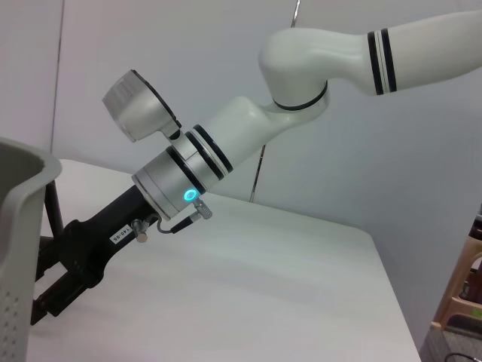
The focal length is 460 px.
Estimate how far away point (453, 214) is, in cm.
80.2
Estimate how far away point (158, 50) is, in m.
0.775
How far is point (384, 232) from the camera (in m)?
0.823
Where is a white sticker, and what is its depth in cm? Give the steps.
Position in the image: (126, 230)
Edge pixels: (112, 241), (129, 227)
Span in pixels = √((129 - 112)² + (241 - 227)²) = 22 px
Actual span ≈ 1.9 cm
Depth = focal length × actual span / span in pixels = 460 × 1.9 / 22 = 39.7 cm
